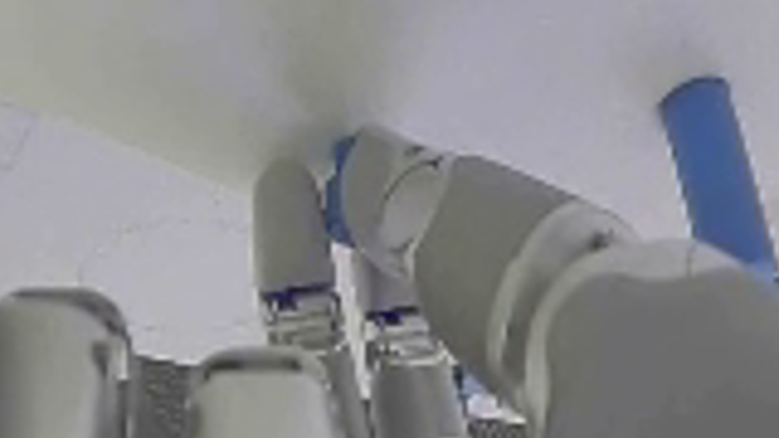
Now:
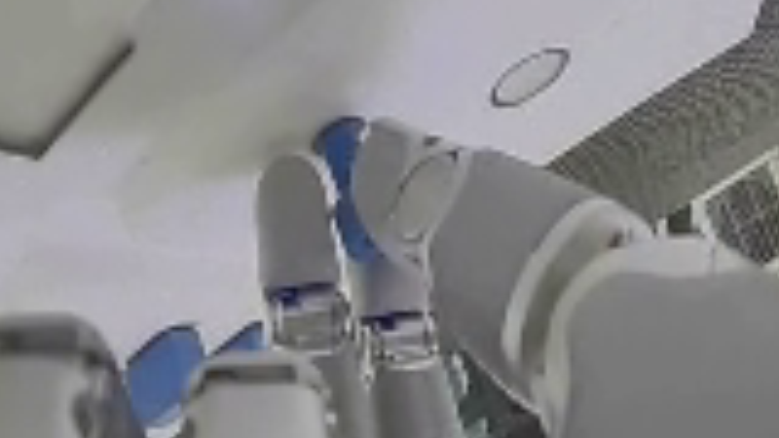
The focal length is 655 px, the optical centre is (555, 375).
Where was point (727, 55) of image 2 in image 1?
out of view
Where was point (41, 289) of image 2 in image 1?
out of view
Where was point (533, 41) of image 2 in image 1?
out of view
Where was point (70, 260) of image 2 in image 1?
out of view
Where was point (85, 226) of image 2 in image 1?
out of view
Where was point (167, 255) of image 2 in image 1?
out of view
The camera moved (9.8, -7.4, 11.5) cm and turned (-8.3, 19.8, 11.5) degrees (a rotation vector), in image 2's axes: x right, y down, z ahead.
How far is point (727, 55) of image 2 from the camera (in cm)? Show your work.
Same point in image 1: out of view, so can't triangulate
Depth by eye ≈ 25.7 cm
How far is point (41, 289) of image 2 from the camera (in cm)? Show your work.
Same point in image 1: out of view, so can't triangulate
Depth by eye ≈ 11.5 cm
